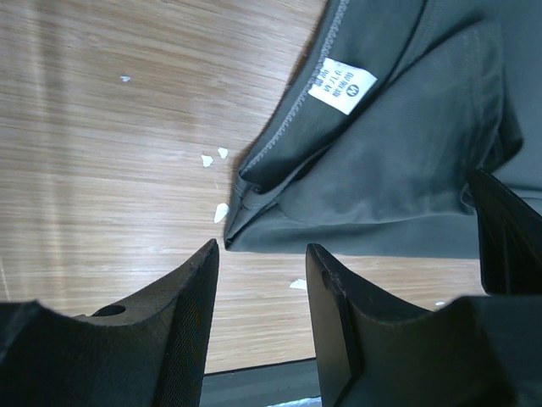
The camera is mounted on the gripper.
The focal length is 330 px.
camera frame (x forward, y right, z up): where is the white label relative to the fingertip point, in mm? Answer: (33, 42, 84)
